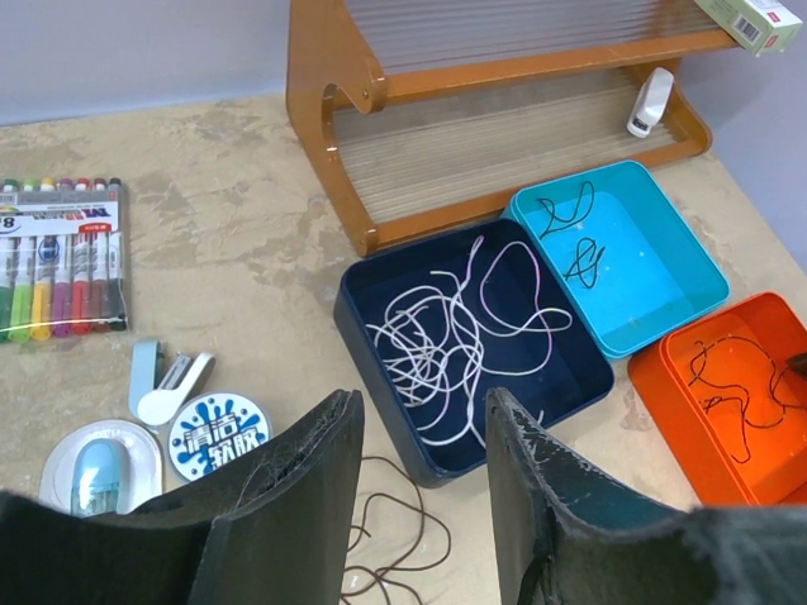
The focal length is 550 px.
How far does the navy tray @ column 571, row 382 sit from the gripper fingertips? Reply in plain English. The navy tray lies roughly 15.1 in from the fingertips.
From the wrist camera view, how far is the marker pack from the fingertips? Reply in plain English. Distance from the fingertips to the marker pack: 15.3 in.
